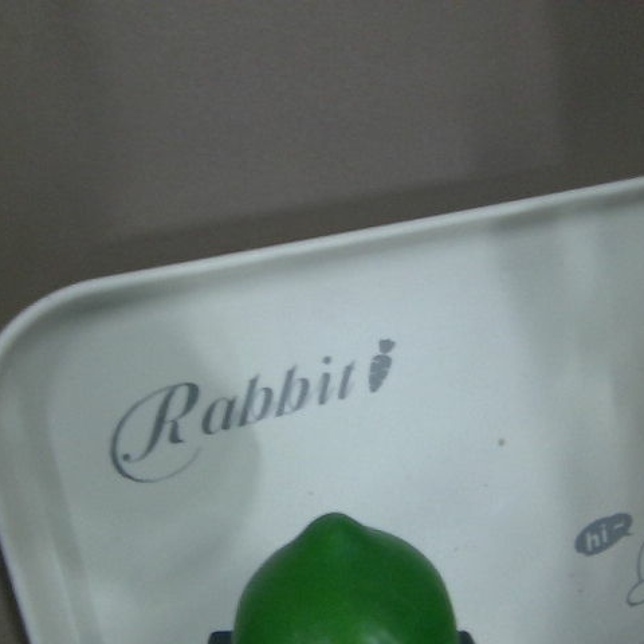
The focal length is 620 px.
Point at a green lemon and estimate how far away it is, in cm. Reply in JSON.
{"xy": [345, 584], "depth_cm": 12.0}
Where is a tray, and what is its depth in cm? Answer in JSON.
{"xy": [470, 348], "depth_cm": 20.5}
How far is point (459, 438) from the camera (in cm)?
21.2
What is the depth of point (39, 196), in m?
0.152
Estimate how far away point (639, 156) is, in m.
0.211
